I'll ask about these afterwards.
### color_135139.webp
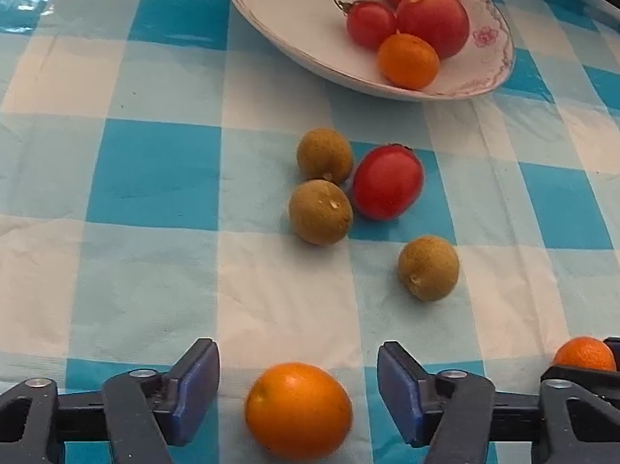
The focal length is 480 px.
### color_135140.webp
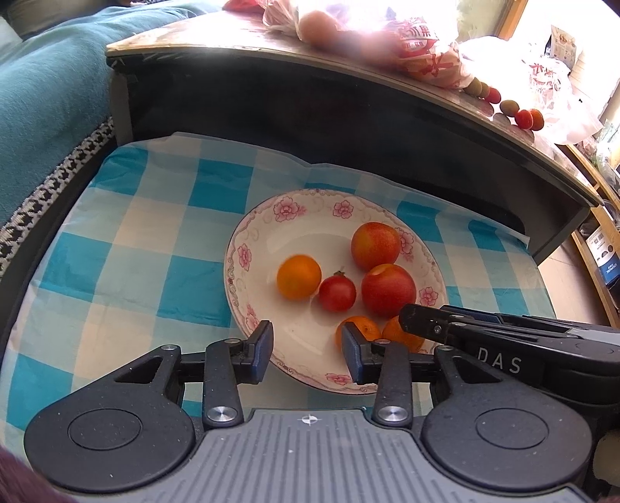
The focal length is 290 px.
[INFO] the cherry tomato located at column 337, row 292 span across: 3.0 centimetres
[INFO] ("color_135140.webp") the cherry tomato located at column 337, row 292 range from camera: 21.3 centimetres
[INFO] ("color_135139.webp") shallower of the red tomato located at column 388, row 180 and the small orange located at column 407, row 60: The red tomato
